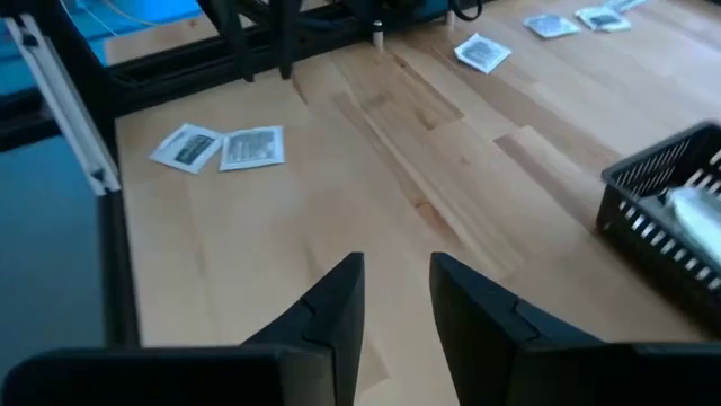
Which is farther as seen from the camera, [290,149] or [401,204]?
[290,149]

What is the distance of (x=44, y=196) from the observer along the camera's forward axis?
0.32 metres

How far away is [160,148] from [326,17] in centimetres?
25.5

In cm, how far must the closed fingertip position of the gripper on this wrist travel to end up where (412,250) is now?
16.3

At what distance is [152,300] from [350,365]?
23.2 centimetres

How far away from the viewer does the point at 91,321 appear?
0.25 meters

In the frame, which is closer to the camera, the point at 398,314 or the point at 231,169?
the point at 398,314

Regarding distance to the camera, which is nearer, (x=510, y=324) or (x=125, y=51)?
(x=510, y=324)

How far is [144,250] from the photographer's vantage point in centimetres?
27.9

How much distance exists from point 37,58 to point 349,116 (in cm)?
26.5

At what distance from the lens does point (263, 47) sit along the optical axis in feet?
1.37

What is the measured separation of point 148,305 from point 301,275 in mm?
108

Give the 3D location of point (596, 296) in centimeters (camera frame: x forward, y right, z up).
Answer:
(24.4, 15.4, -6.2)

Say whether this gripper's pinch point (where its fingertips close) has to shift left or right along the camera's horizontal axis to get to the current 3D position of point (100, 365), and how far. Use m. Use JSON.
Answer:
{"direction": "left", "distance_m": 0.036}

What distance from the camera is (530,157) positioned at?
0.32 metres

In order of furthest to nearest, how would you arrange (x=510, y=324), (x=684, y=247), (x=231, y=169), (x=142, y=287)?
(x=231, y=169) → (x=142, y=287) → (x=684, y=247) → (x=510, y=324)

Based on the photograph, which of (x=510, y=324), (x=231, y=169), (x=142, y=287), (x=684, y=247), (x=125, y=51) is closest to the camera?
(x=510, y=324)

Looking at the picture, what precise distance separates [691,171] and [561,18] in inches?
11.16

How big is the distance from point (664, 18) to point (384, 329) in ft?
1.72

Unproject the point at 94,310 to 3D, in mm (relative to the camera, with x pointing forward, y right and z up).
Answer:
(251, -190, -74)

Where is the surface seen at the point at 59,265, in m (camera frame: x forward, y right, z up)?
(0.274, -0.234, -0.047)

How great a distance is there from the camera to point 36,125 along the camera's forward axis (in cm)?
35.2

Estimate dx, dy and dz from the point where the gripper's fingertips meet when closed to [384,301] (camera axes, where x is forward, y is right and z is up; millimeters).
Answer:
(138, 1, -48)

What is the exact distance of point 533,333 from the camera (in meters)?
0.06

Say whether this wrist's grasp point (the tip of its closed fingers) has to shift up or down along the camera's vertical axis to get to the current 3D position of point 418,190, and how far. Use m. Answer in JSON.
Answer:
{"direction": "up", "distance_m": 0.030}

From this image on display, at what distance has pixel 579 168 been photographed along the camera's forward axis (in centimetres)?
31.2

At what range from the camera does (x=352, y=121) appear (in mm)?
360
